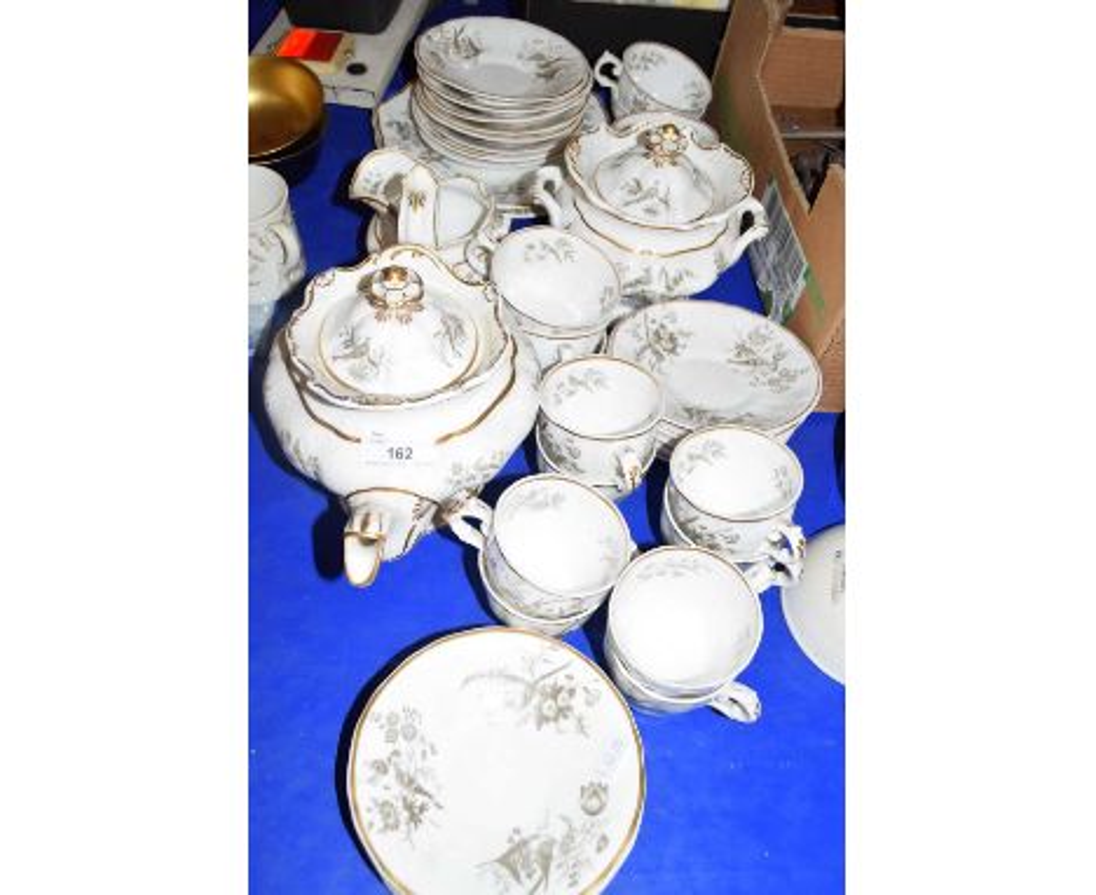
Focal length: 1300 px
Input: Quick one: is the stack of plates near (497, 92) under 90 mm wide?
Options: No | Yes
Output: No
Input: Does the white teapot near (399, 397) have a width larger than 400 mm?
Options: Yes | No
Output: No
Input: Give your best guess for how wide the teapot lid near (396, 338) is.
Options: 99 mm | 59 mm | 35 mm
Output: 99 mm
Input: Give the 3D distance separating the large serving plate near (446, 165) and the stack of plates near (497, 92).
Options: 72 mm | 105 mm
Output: 105 mm
